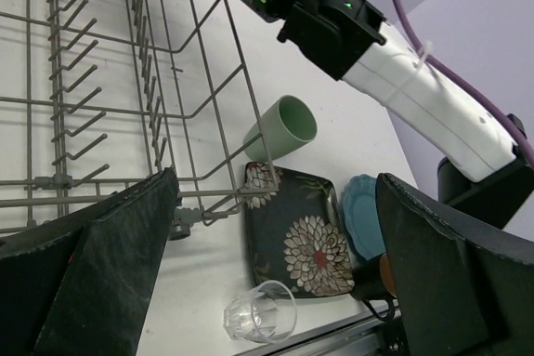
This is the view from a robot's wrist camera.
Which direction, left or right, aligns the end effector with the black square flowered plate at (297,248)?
right
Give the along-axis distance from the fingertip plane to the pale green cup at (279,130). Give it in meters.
0.250
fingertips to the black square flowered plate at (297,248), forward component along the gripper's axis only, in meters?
0.134
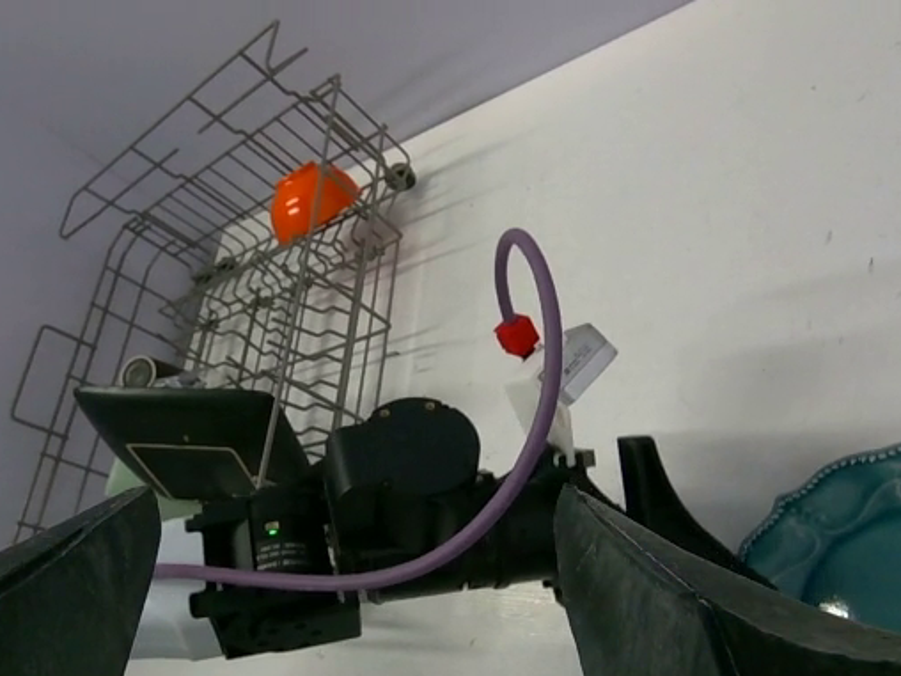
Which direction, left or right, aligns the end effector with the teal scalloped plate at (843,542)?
right
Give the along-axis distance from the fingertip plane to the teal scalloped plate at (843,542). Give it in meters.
0.122
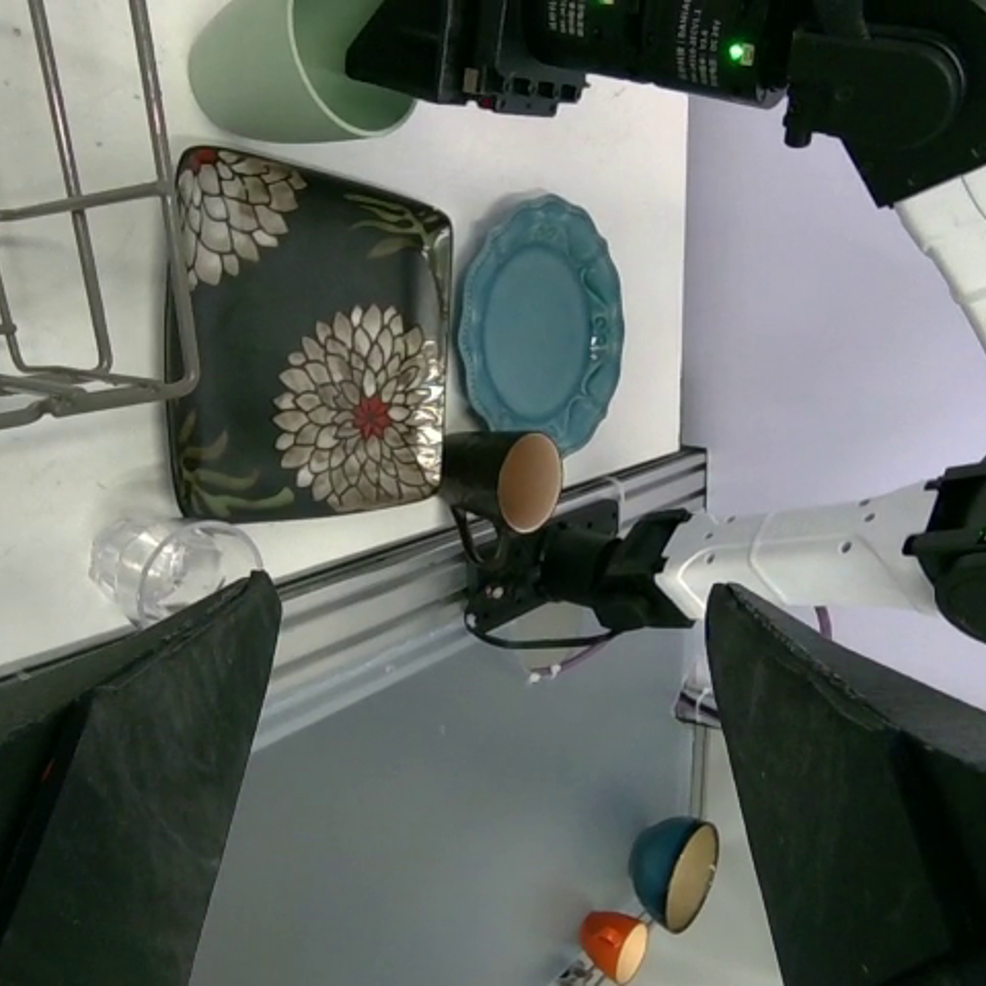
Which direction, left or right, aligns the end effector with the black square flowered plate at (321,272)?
left
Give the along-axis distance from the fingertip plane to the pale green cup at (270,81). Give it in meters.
0.287
